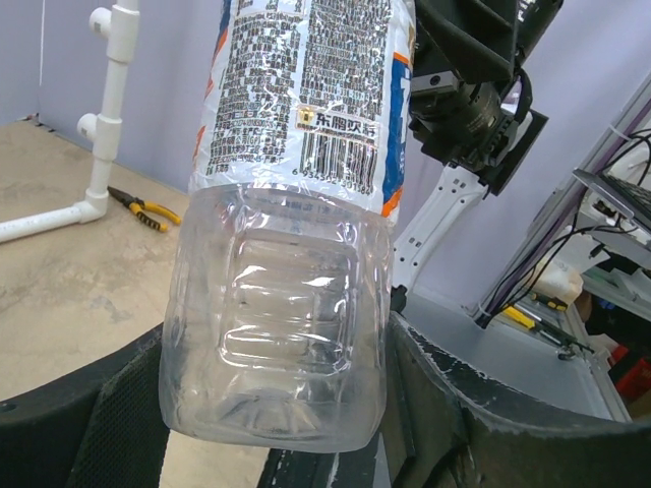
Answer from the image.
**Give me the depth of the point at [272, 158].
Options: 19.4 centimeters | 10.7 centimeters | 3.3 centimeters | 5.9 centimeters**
10.7 centimeters

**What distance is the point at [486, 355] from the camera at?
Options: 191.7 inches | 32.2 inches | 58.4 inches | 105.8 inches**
32.2 inches

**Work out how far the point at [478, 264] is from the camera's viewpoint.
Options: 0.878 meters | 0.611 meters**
0.878 meters

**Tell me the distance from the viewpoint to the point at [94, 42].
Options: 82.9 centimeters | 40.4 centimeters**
82.9 centimeters

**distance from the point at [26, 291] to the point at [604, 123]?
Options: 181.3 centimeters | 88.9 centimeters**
88.9 centimeters

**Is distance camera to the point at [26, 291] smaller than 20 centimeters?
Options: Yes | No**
No

